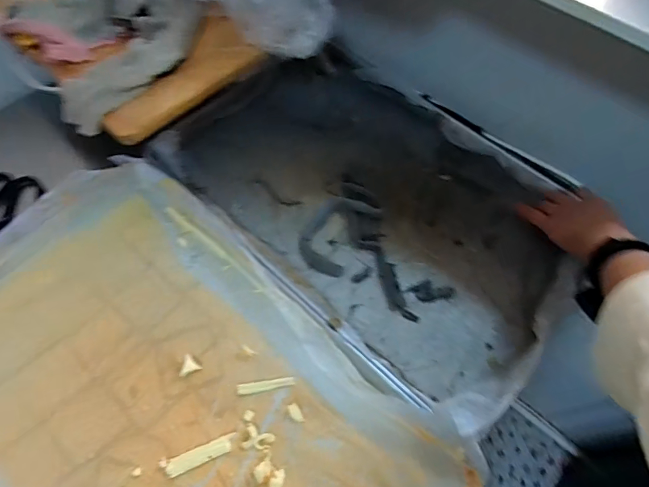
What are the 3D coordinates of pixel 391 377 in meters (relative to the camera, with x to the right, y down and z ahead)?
(0.077, 0.153, 0.484)

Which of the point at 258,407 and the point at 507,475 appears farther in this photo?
the point at 507,475

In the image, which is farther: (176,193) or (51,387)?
(176,193)

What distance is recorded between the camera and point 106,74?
1.684ft

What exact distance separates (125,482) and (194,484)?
0.232ft

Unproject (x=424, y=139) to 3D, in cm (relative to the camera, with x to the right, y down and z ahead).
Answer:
(16.0, -16.7, 67.8)

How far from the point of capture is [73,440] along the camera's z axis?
0.46 m

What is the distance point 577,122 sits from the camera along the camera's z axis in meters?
0.65

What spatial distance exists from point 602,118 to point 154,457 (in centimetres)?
73.9

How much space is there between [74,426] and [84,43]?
0.46m

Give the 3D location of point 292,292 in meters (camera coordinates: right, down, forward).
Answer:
(-0.040, 0.061, 0.529)

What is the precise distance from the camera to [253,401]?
0.48 metres

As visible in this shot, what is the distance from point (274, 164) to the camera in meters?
0.66

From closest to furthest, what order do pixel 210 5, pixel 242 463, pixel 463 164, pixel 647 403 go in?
pixel 647 403
pixel 242 463
pixel 210 5
pixel 463 164

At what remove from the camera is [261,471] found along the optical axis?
0.45 m

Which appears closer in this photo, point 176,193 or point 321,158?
point 176,193

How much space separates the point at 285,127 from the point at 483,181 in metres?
0.33

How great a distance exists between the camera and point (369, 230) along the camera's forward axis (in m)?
0.60

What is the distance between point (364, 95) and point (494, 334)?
430 mm

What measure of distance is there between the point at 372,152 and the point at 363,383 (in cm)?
36.0

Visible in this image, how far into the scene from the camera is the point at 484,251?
59.6cm

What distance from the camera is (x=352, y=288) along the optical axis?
0.56m

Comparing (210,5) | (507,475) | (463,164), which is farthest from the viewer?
(507,475)
